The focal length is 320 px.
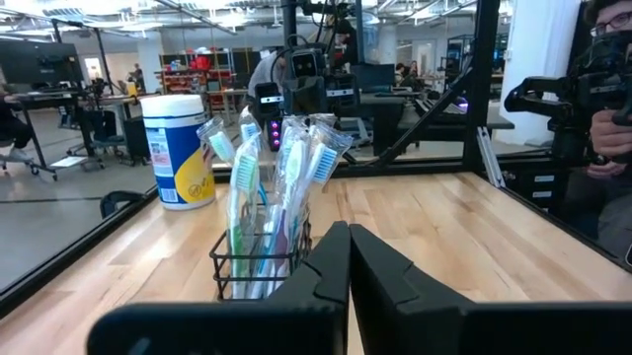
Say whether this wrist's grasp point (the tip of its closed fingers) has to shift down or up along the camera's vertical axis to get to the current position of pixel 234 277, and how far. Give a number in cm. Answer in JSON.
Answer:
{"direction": "down", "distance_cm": 6.8}

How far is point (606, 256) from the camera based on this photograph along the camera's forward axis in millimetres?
418

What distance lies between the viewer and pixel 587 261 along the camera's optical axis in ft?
1.358

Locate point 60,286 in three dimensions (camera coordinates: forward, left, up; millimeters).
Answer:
(400, 326, -134)

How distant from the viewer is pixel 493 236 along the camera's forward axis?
0.484 metres

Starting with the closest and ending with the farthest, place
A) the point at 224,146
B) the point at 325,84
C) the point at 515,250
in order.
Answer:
the point at 224,146
the point at 515,250
the point at 325,84

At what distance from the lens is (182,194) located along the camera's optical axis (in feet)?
1.975

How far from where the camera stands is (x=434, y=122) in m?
0.813

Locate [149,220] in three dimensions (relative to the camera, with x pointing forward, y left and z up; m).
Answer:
(0.574, 0.305, -0.072)

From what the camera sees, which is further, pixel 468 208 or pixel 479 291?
pixel 468 208

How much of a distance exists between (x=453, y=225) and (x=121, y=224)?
56.8 centimetres

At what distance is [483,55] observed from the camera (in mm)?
681

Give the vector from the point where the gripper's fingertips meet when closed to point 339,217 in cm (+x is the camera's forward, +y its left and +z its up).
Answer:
(45.0, -2.6, -4.5)

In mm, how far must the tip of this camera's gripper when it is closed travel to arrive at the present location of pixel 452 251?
391

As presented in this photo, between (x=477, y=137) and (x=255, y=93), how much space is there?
0.508m

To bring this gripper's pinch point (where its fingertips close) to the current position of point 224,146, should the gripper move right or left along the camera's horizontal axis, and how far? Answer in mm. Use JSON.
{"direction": "left", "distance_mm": 108}

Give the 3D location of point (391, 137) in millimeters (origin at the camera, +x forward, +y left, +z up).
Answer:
(1086, -247, 146)

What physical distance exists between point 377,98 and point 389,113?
0.242 ft

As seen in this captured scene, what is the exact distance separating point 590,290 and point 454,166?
42.4cm

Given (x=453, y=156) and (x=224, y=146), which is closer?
(x=224, y=146)

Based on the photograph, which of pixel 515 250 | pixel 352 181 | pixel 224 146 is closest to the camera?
pixel 224 146

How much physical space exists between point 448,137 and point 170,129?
2.127 ft

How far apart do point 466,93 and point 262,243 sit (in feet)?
2.064

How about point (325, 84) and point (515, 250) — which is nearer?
point (515, 250)

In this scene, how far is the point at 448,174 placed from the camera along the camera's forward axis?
75.9cm

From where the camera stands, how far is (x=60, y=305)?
369 millimetres

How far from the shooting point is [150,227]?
549mm
